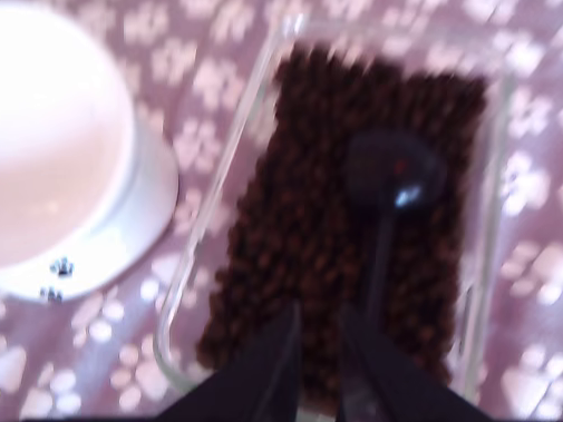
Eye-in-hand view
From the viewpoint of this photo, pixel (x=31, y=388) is 253 mm away.
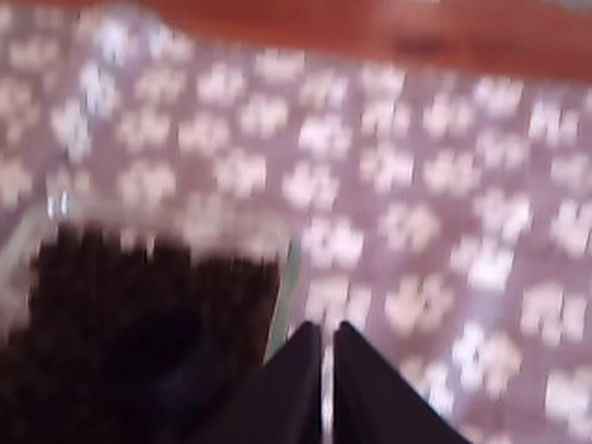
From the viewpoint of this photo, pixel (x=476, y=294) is 406 mm away.
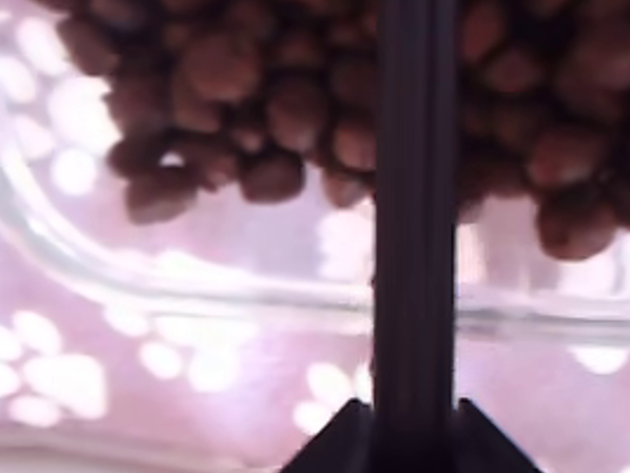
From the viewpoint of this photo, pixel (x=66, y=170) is 211 mm away.
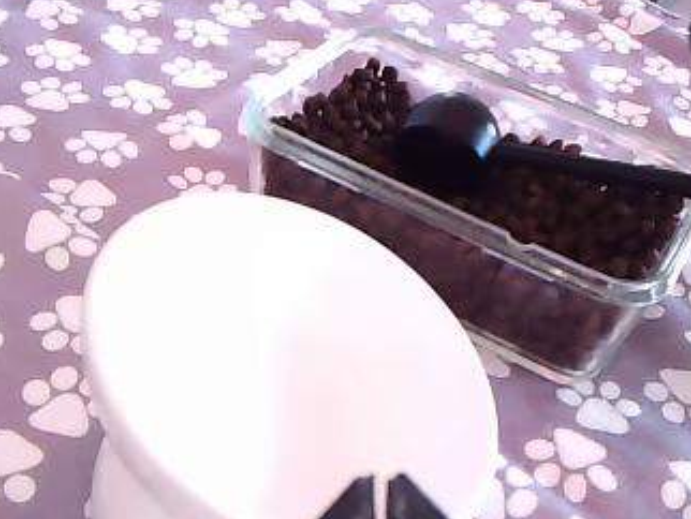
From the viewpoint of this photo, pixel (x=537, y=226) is 416 mm away.
